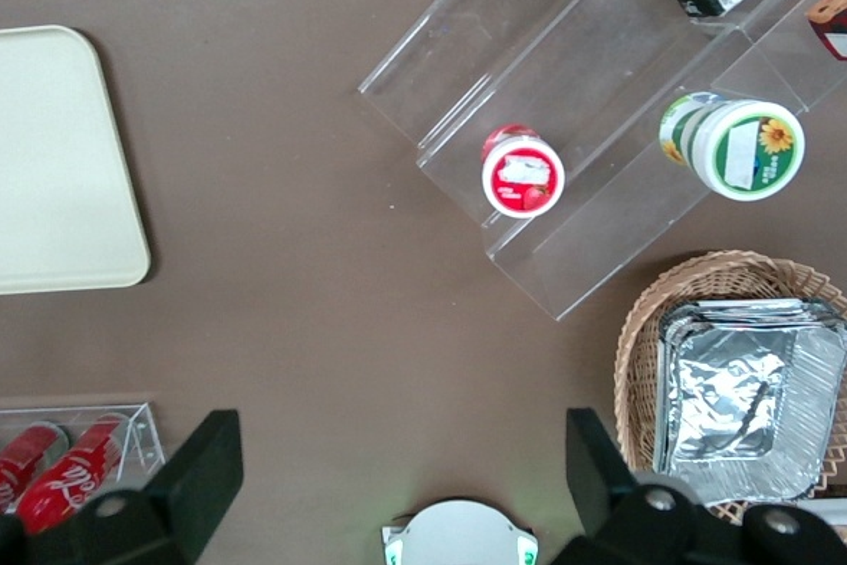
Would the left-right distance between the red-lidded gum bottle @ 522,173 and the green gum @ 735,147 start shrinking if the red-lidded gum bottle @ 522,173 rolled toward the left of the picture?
No.

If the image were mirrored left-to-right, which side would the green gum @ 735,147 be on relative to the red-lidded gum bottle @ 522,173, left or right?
Left.

